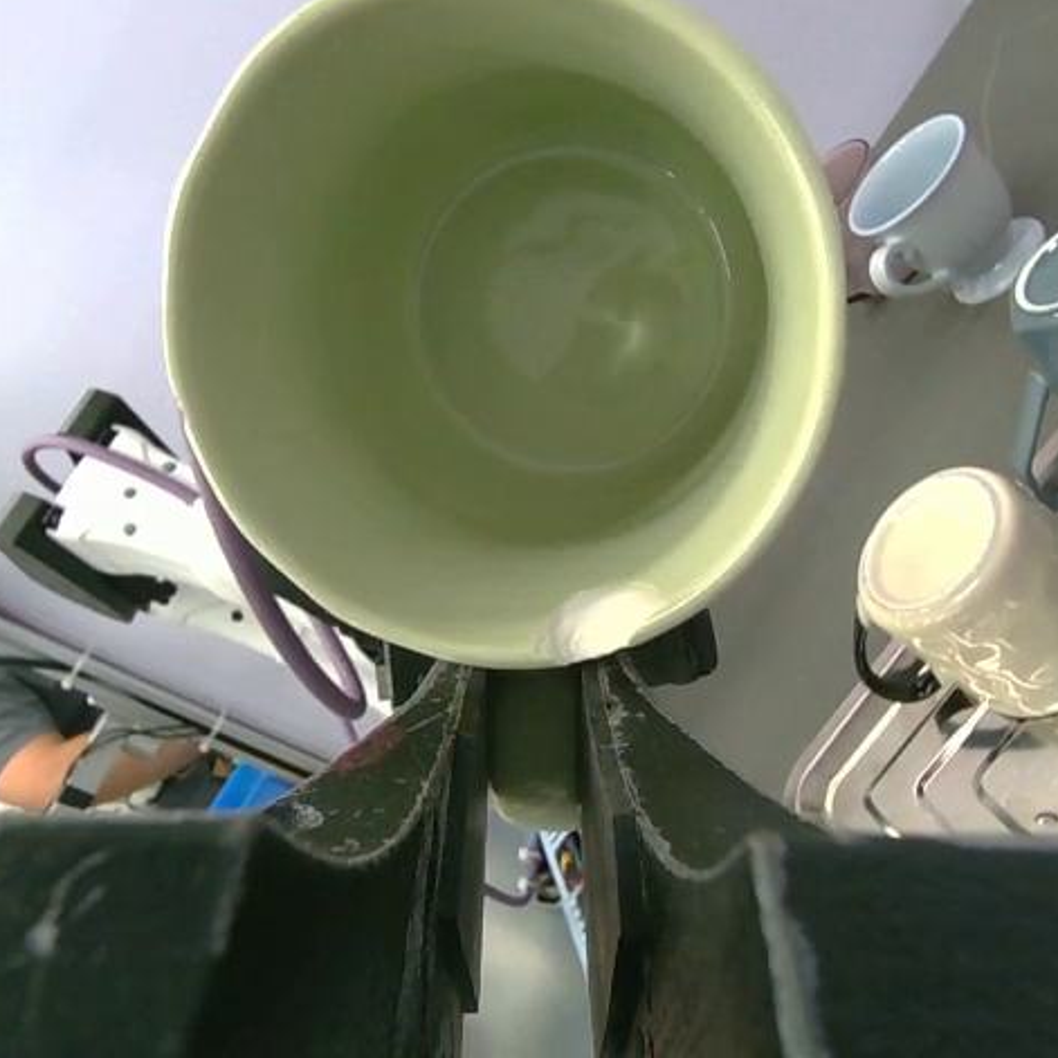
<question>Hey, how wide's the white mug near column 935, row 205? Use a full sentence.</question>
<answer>From the image, the width of the white mug near column 935, row 205 is estimated at 98 millimeters.</answer>
